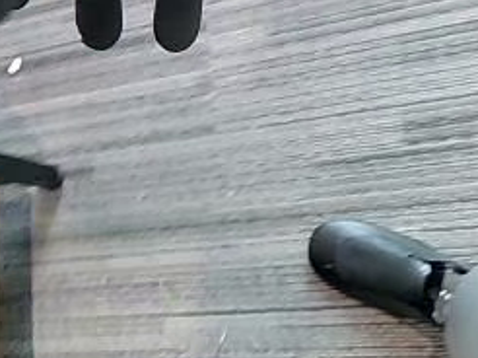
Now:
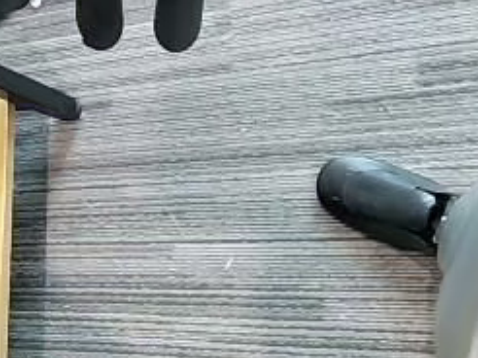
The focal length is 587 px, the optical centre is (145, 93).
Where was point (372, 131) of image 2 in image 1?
[360, 192]
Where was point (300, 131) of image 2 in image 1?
[287, 194]
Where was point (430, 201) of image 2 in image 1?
[425, 269]
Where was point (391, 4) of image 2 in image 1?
[373, 61]
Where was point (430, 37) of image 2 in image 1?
[414, 94]
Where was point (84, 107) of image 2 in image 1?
[66, 175]
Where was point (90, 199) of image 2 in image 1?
[76, 272]
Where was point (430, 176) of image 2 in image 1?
[422, 238]
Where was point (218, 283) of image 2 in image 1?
out of view
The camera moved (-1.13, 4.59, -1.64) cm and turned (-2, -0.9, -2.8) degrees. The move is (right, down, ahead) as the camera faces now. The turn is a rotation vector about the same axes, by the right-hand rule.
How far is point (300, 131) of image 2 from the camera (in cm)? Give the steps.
Same point in image 1: (287, 194)
Lens distortion: small
With the camera's turn undone = (287, 194) rotated by (2, 0.9, 2.8) degrees = (291, 180)
Shift in y = 180 - 131 = 49 px
Pixels from centre = 180 - 93 = 87 px
Depth = (focal length · move down - pixels from centre · move ahead) / shift = (587 · 4.59 - 87 · (-1.64)) / 49 = (2694.33 - (-142.68)) / 49 = 2837.01 / 49 = 57.9 cm
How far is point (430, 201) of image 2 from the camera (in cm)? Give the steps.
Same point in image 1: (425, 269)
Lens distortion: small
With the camera's turn undone = (425, 269) rotated by (2, 0.9, 2.8) degrees = (425, 262)
Shift in y = 262 - 201 = 61 px
Pixels from centre = 262 - 93 = 169 px
Depth = (focal length · move down - pixels from centre · move ahead) / shift = (587 · 4.59 - 169 · (-1.64)) / 61 = (2694.33 - (-277.16)) / 61 = 2971.49 / 61 = 48.7 cm
